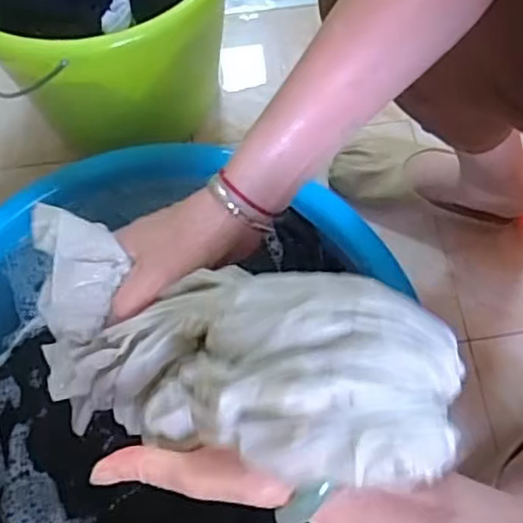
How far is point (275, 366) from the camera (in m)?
0.302
